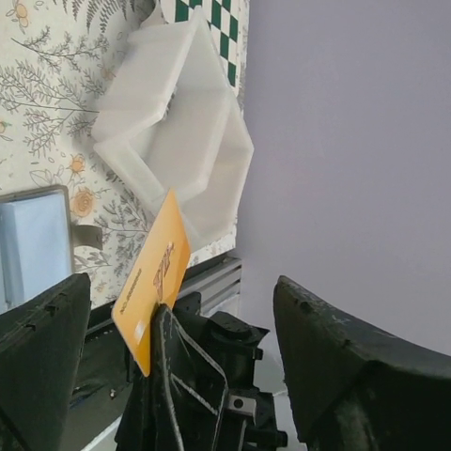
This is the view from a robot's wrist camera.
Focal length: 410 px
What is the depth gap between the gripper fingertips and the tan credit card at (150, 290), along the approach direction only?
~22 mm.
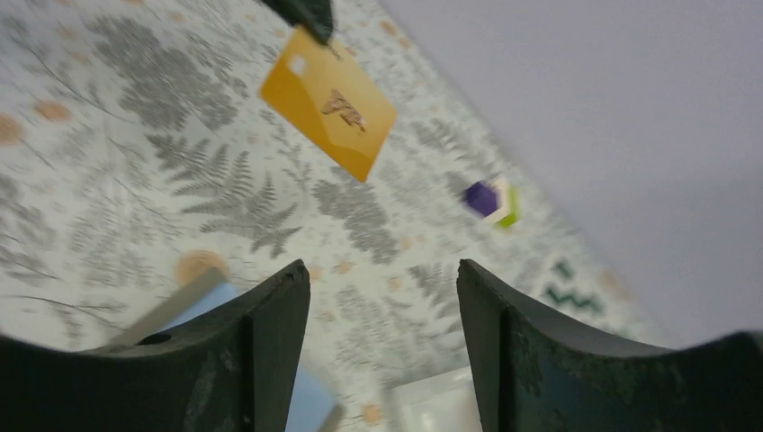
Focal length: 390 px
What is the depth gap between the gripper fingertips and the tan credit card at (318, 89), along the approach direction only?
~101 mm.
